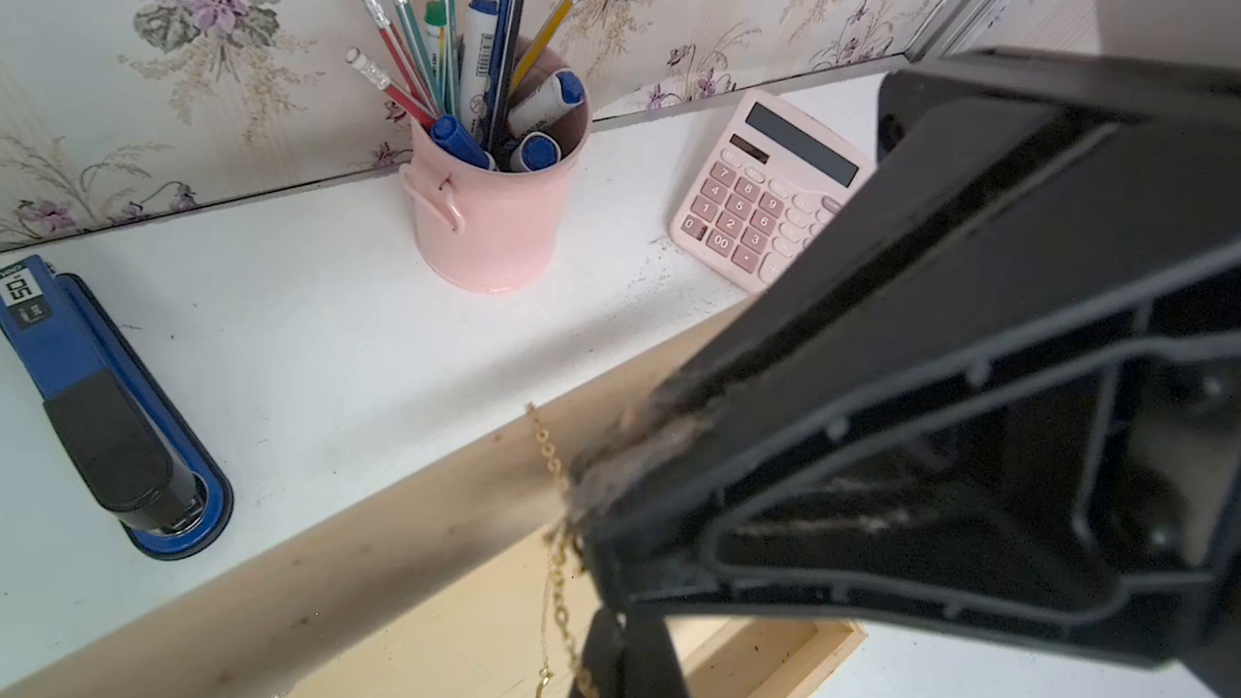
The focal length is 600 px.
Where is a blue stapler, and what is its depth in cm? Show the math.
Location: (135, 449)
Edge pixels: (1, 269), (203, 547)
Apparent span = sqrt((203 - 1)**2 + (547 - 269)**2) = 344 px
Actual span ~ 15.4 cm
Depth = focal length * actual span / apparent span = 600 * 15.4 / 344 = 26.9 cm
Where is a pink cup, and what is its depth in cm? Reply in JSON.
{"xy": [484, 212], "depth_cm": 31.0}
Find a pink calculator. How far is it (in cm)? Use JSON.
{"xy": [780, 176], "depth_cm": 46.9}
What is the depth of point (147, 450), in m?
0.247
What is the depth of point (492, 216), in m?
0.313
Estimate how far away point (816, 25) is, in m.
0.564
